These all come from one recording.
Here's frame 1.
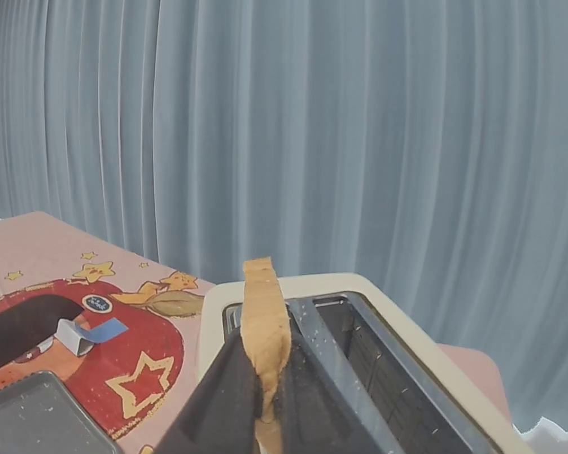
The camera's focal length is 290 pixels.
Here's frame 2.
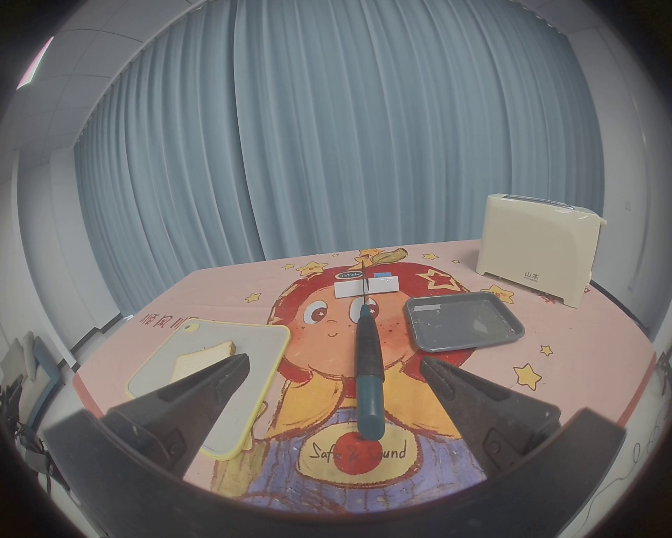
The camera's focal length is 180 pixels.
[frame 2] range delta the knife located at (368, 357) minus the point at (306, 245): -37.5 inches
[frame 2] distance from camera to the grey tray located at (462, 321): 8.5 inches
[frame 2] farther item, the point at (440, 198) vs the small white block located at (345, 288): the point at (440, 198)
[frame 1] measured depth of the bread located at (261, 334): 3.0 inches
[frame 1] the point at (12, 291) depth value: 15.4 inches
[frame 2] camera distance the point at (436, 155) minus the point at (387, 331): 22.3 inches
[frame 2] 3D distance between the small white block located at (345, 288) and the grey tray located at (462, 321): 7.7 inches
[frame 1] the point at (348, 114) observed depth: 31.5 inches
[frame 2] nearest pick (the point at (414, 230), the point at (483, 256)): the point at (483, 256)
